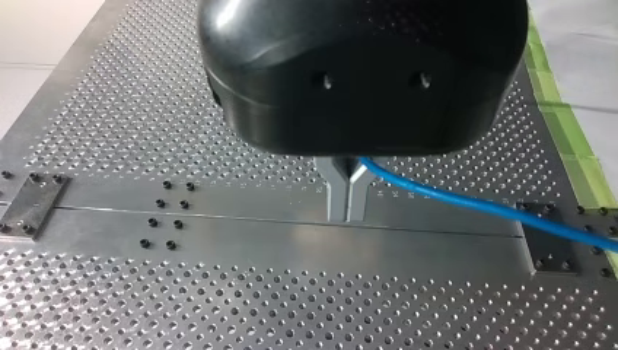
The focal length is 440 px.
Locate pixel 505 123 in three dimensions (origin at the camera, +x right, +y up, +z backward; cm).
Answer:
(28.7, 9.9, -66.8)

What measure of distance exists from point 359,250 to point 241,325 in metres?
0.158

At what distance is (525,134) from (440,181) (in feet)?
0.556

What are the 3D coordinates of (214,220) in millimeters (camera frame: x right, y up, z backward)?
(-121, -39, -541)

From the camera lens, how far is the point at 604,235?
1.763ft

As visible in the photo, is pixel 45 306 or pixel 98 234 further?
pixel 98 234

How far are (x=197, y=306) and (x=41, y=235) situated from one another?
21.6 cm

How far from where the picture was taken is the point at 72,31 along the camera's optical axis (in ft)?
2.868

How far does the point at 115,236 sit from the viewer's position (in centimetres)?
52.4

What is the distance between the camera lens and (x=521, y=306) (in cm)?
47.6

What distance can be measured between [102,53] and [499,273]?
0.711 m

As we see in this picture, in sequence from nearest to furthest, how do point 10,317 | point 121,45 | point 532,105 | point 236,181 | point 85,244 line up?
point 10,317 < point 85,244 < point 236,181 < point 532,105 < point 121,45

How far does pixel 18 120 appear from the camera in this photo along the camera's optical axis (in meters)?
0.652

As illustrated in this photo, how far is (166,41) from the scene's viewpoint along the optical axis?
0.794 m

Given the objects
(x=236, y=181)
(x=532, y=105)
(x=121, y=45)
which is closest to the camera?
(x=236, y=181)

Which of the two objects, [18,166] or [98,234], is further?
[18,166]

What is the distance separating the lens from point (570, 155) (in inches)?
24.64

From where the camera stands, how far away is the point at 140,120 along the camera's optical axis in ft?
2.162

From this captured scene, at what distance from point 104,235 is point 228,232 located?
0.145 m

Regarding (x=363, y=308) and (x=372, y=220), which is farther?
(x=372, y=220)

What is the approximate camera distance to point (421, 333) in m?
0.455

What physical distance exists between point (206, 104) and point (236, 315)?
1.166 feet

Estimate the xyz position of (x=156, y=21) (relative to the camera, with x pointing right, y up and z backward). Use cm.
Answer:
(-29.6, 31.6, -83.7)
